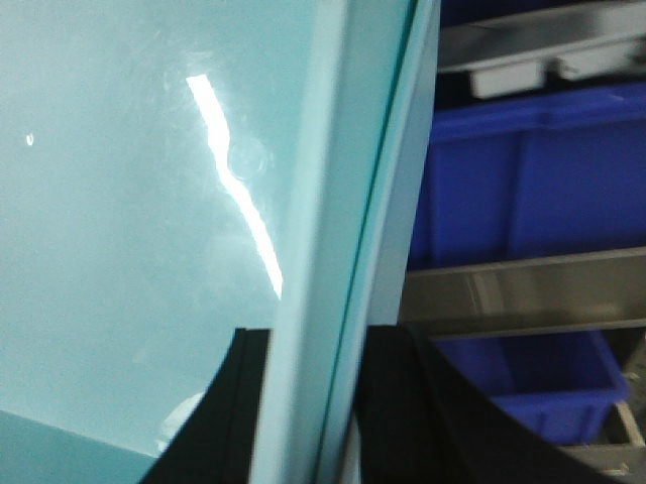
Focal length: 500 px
Any bin wall in view? (yes/no) Answer: Yes
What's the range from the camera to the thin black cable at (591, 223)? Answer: Not found
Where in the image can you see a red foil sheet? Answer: No red foil sheet visible
